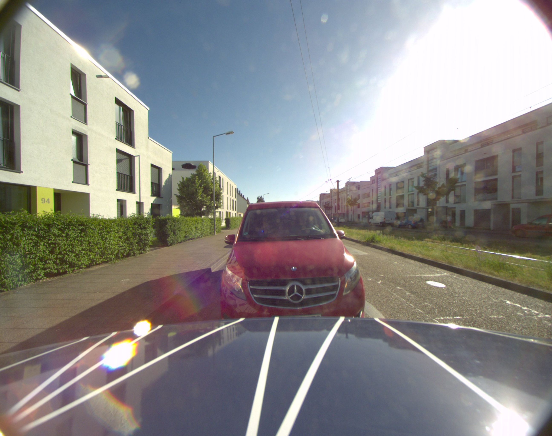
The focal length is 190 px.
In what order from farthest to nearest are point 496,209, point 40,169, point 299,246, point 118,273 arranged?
point 496,209
point 40,169
point 118,273
point 299,246

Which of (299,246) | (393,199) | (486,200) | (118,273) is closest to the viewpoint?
(299,246)

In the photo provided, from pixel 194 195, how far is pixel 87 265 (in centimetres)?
1110

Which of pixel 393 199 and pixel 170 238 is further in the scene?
pixel 393 199

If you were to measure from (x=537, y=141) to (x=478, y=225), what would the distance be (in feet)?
32.5

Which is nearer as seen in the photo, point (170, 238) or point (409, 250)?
point (409, 250)

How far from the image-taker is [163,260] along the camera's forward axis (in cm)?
718

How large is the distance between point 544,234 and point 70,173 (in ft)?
89.2

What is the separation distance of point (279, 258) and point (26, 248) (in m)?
5.56

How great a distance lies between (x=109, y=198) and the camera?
408 inches

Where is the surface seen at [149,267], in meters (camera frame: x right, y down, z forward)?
(-4.08, 1.51, 6.19)

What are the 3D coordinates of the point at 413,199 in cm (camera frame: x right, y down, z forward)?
(2492, -382, 3547)

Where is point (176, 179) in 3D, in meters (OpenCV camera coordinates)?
(-11.87, -4.77, 22.93)

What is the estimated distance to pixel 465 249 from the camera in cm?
944

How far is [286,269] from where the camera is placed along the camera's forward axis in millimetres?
2330

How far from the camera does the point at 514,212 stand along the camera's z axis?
2055 centimetres

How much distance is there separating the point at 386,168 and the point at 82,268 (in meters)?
51.8

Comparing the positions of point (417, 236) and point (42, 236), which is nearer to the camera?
point (42, 236)

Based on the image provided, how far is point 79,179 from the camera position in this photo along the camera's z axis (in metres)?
8.83

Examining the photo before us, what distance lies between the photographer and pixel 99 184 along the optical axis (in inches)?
385

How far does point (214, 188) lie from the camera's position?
18464 millimetres

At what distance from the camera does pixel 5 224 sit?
361cm

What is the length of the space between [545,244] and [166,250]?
67.5ft
